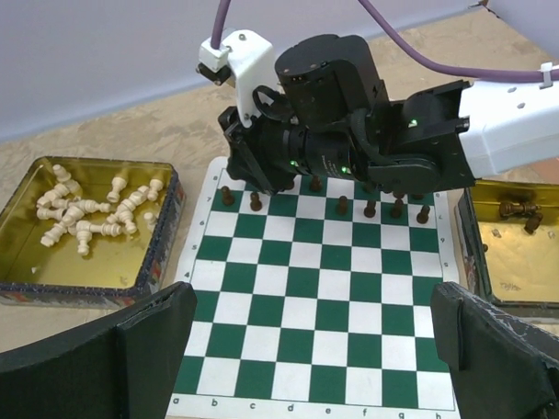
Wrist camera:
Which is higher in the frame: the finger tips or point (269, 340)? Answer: The finger tips
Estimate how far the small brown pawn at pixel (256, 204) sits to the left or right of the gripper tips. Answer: Left by 3.9 inches
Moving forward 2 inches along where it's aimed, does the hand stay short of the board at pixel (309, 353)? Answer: Yes
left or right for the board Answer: Left
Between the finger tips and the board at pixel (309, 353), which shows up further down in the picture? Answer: The board at pixel (309, 353)
